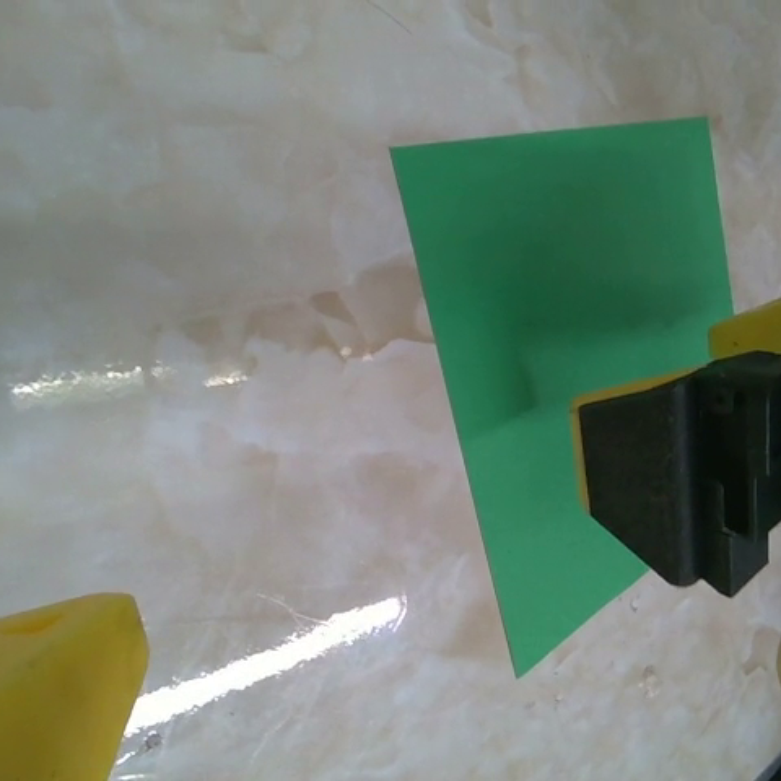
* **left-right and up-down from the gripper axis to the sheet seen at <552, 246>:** 3.3 cm right and 1.7 cm up
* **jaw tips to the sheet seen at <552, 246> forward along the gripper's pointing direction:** 17.1 cm
